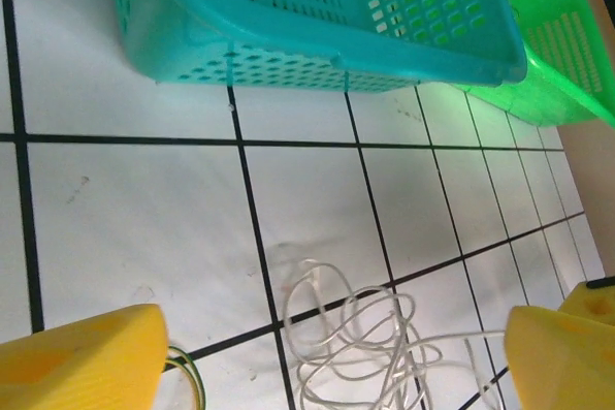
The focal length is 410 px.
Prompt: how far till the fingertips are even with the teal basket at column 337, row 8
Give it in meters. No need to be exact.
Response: 0.28 meters

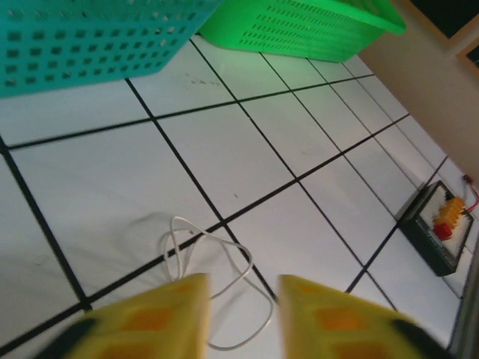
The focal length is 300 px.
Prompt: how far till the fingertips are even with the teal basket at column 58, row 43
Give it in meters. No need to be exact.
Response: 0.11 meters

